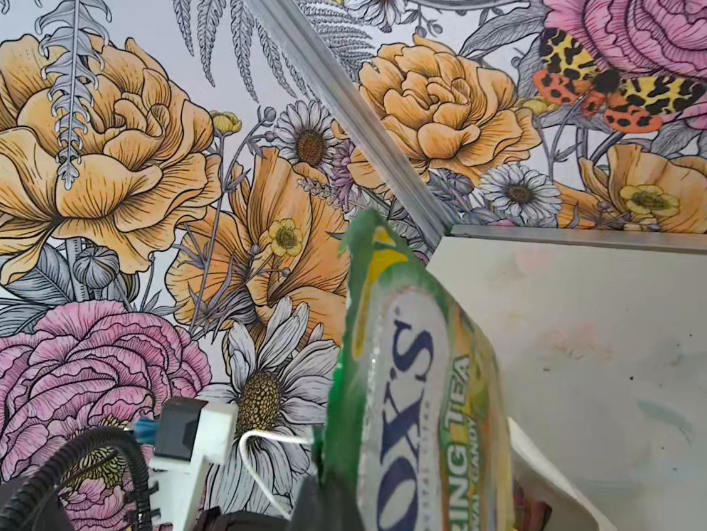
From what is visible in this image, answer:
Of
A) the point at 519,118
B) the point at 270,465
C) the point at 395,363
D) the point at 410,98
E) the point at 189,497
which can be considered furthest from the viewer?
the point at 270,465

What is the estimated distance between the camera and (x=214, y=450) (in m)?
0.257

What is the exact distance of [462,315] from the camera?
13.0cm

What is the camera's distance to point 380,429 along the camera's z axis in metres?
0.097

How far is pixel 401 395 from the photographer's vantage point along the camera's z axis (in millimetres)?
103

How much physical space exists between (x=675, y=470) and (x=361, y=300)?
0.472 m

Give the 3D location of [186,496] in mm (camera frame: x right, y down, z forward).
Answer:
(-101, 129, 249)

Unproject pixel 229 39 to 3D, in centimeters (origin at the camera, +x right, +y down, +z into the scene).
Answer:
(-17.8, -30.0, 58.1)

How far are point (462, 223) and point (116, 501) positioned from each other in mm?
703

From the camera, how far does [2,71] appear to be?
1.422ft

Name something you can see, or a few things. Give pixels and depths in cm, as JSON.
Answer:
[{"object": "green snack packet", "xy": [424, 413], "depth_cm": 10.8}]

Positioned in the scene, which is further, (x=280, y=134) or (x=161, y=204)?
(x=280, y=134)

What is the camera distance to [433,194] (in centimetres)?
81.0

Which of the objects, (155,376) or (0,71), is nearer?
(0,71)

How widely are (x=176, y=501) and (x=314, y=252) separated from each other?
476mm

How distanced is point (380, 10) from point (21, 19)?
418 mm

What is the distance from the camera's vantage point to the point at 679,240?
0.559 metres

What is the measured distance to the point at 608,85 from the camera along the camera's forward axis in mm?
460
